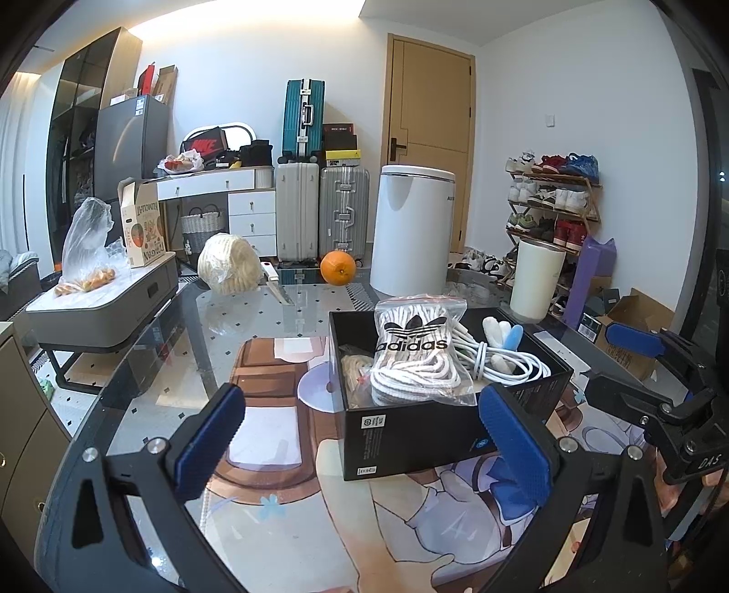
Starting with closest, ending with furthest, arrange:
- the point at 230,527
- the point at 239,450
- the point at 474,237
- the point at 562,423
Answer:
the point at 230,527
the point at 239,450
the point at 562,423
the point at 474,237

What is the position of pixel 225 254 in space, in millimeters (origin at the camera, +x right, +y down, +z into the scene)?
(-224, -79, 412)

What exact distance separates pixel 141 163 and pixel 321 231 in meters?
1.504

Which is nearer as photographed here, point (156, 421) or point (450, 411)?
point (450, 411)

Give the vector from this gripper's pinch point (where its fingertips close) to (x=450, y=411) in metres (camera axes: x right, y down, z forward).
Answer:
(0.051, 0.028, 0.019)

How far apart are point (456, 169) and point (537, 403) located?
2693 millimetres

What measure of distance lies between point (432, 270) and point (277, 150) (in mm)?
1811

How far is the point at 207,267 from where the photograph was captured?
1.344 feet

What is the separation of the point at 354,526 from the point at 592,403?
15.4 centimetres

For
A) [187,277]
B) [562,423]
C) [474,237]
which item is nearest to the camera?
[562,423]

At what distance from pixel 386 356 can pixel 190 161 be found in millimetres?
2147

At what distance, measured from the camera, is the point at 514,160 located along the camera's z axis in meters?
1.536

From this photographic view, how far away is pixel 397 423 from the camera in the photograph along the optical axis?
145mm

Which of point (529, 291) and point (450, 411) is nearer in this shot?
point (450, 411)

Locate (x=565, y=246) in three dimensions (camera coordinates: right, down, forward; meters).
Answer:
(1.161, -0.325, 1.282)

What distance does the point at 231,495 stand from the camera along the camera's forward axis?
14.0cm

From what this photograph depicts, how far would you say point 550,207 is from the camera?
132.3cm

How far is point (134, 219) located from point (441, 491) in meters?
1.186

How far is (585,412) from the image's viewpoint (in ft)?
0.701

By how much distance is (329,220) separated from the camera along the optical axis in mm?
1885

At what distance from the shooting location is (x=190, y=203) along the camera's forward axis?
190.6 cm

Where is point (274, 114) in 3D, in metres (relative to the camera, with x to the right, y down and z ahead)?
(-0.727, -1.545, 1.832)

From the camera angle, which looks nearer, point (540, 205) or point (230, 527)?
point (230, 527)

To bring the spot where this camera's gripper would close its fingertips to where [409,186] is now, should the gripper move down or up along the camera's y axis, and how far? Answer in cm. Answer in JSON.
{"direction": "up", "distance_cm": 21.8}

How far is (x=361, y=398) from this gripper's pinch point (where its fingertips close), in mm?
70

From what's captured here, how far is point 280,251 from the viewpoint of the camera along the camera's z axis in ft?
6.323

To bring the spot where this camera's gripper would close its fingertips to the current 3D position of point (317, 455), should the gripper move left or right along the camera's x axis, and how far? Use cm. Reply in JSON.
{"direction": "left", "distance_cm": 3.3}
